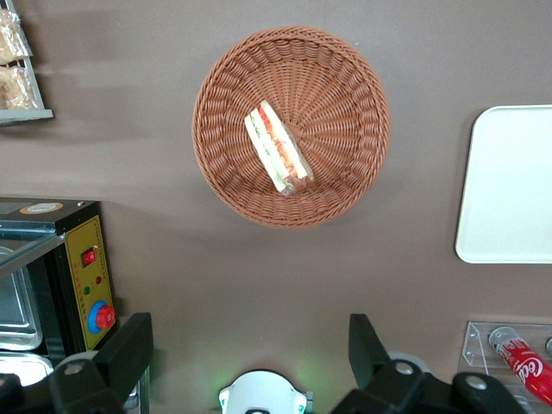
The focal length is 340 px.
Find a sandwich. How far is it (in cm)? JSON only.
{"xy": [276, 147], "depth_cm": 46.3}
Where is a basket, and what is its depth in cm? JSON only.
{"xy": [345, 103], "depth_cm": 51.5}
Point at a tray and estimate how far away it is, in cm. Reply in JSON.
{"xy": [509, 189], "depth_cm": 55.1}
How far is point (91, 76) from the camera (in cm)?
54.4
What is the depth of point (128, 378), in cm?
12.5
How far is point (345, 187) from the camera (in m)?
0.538
